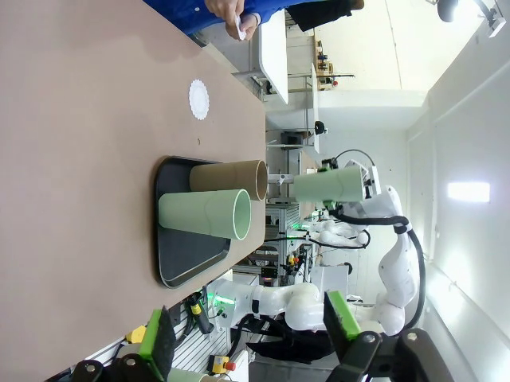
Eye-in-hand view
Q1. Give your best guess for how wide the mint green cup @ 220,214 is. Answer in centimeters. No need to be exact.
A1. 7 centimeters

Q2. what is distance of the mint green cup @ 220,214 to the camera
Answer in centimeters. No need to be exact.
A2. 43 centimeters

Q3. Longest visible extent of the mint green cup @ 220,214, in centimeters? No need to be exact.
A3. 16 centimeters

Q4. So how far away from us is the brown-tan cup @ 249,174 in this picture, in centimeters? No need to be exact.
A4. 55 centimeters

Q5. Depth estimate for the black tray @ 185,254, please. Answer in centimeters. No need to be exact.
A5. 61 centimeters

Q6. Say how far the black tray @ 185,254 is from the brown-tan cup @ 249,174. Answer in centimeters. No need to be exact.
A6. 22 centimeters

